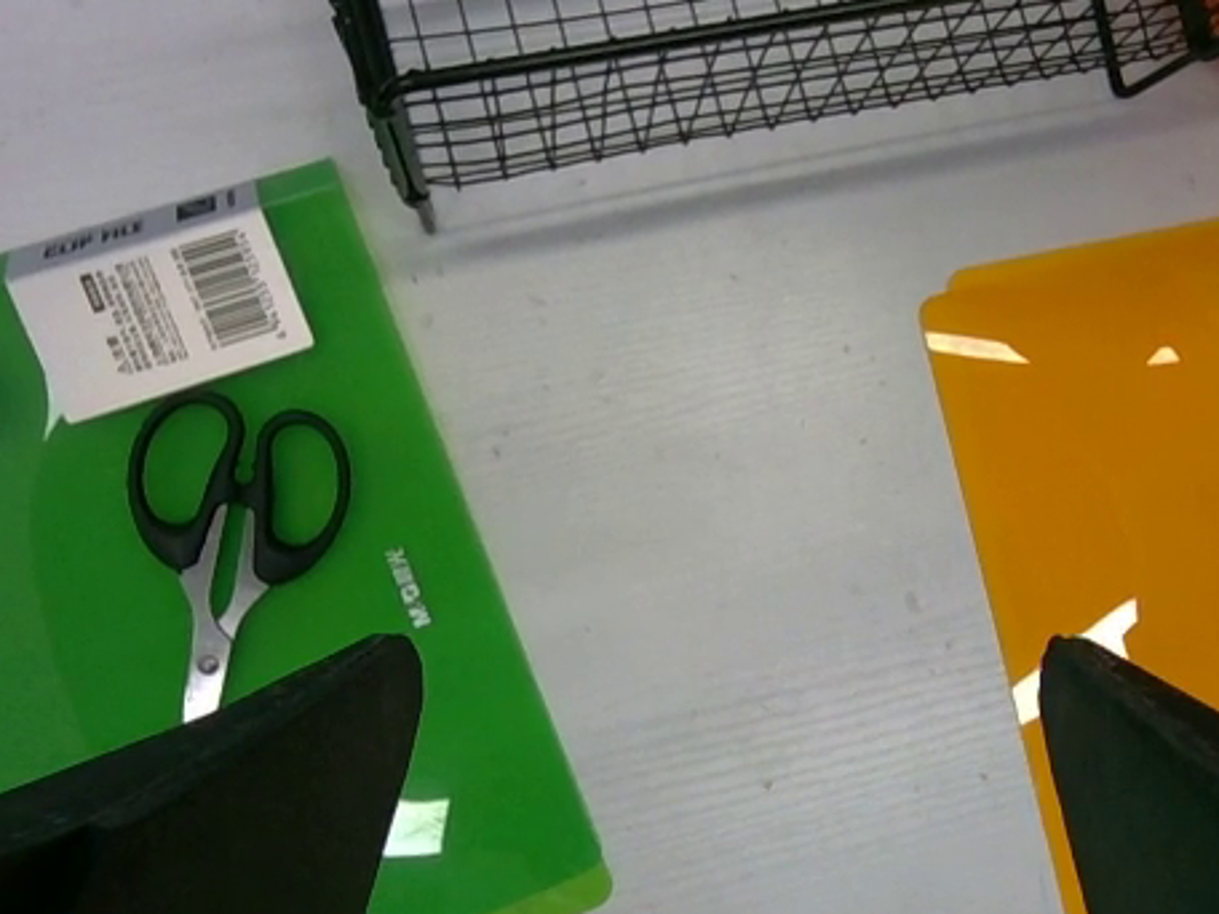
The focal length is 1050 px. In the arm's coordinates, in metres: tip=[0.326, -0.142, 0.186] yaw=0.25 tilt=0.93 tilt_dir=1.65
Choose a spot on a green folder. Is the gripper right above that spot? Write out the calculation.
Green folder: pixel (52, 626)
Spot straight below the gripper: (628, 611)
Gap right in the image ~ -0.164 m
Gap up in the image ~ -0.001 m
Image right, in the arm's axes = (cos(yaw), sin(yaw)) = (cos(0.25), sin(0.25)) = (0.969, 0.247)
Image up, in the arm's axes = (-sin(yaw), cos(yaw)) = (-0.247, 0.969)
Move = gap right * image right + gap up * image up = -0.164 * (0.969, 0.247) + (-0.001) * (-0.247, 0.969) = (-0.159, -0.041) m
Target = tip + move = (0.326, -0.142) + (-0.159, -0.041) = (0.167, -0.183) m
Distance to move = sqrt((-0.159)**2 + (-0.041)**2) = 0.164 m
Lined up (within 0.02 m)? 0.164 >= 0.02, so no
